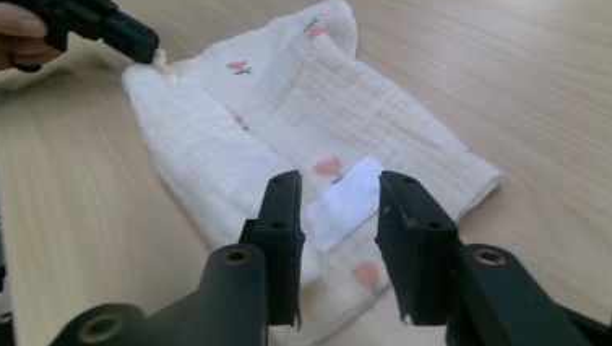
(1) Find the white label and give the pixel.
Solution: (344, 200)
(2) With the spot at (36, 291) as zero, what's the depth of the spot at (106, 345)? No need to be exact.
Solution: about -14 cm
